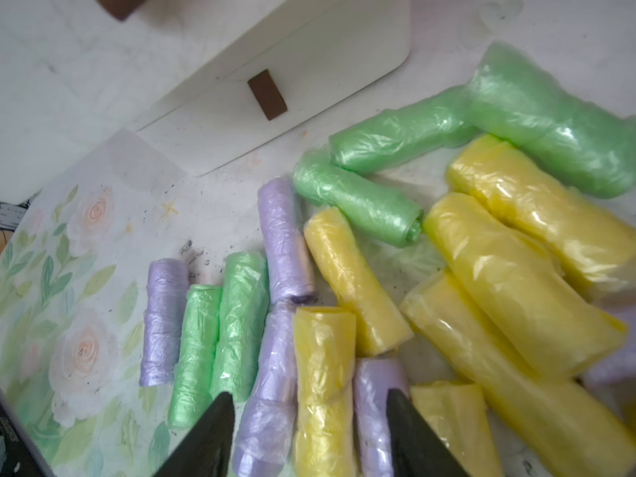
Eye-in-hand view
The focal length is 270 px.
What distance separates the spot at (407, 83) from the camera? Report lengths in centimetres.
around 25.0 centimetres

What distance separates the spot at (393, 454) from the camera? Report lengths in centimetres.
around 8.5 centimetres

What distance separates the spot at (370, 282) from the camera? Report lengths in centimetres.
around 17.1 centimetres

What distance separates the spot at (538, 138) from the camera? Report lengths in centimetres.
around 16.4 centimetres

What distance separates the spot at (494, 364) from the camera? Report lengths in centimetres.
around 14.0 centimetres

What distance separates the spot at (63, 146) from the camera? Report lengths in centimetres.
around 11.0 centimetres

